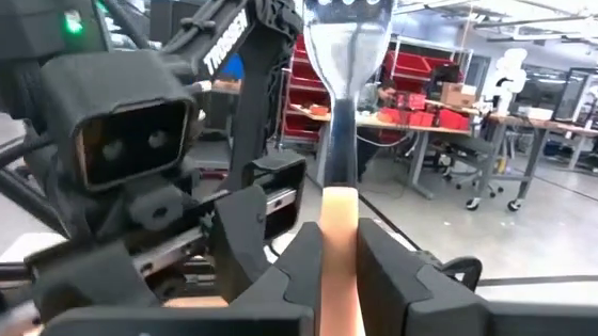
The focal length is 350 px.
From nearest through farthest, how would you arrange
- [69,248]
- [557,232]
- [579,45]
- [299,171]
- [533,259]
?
[69,248] → [299,171] → [533,259] → [557,232] → [579,45]

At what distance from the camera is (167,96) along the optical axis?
14.0 cm

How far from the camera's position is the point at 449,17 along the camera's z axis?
16.548ft

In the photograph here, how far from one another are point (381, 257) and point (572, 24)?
6.396 m

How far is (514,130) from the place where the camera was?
3662 mm

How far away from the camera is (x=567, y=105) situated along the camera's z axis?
4.589 metres

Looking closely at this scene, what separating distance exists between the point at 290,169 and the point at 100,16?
0.132 metres

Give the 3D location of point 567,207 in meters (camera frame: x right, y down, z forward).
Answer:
(3.109, 0.458, 3.973)

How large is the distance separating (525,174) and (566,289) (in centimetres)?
157.8

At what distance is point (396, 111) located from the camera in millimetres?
3294

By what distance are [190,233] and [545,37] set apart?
6.284 metres

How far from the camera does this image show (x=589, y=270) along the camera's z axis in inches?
102.33

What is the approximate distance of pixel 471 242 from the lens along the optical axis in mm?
2777

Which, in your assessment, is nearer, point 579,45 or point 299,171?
point 299,171

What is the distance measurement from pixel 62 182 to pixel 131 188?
1.23 inches

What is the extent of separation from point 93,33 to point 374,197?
340.2cm

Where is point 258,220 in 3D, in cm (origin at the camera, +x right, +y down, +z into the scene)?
(-1.9, 2.5, 16.7)

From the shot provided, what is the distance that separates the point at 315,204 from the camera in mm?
3103

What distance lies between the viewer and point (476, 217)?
130.92 inches

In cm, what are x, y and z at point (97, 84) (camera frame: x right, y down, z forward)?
(-7.5, -3.1, 12.9)

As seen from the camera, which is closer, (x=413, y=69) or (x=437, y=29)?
(x=413, y=69)

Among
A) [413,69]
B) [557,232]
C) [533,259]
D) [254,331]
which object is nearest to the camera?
[254,331]
